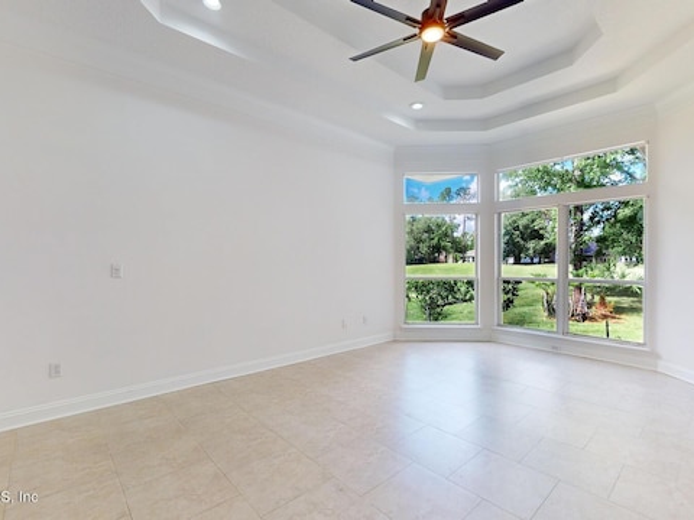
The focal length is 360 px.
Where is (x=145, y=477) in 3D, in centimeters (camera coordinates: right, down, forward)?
(-127, 138, 233)

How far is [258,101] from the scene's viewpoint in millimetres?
4206

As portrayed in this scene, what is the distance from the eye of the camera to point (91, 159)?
3387 millimetres

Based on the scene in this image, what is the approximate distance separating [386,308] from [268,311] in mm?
2092

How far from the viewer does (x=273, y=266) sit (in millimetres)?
4568

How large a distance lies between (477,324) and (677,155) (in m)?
3.34

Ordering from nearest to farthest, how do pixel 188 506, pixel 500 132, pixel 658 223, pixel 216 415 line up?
1. pixel 188 506
2. pixel 216 415
3. pixel 658 223
4. pixel 500 132

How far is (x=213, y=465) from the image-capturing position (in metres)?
2.43

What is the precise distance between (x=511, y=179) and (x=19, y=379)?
246 inches

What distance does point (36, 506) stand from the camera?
2098 mm

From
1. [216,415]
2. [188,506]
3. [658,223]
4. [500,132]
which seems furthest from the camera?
[500,132]

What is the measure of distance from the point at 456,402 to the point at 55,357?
3587 mm

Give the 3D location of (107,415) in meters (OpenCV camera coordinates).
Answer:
(-2.09, 1.36, 3.25)

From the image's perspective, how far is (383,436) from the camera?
2.74 metres

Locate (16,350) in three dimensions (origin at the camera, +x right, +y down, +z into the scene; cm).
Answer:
(-269, 74, 307)

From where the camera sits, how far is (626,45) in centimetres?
313

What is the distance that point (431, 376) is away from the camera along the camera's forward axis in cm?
407

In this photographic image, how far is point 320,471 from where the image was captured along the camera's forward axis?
7.65 feet

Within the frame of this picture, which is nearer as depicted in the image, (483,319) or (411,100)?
(411,100)

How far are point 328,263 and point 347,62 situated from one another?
2578 millimetres

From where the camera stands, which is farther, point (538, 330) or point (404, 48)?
point (538, 330)

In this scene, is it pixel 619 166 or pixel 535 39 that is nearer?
pixel 535 39

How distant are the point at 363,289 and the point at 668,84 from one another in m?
4.33
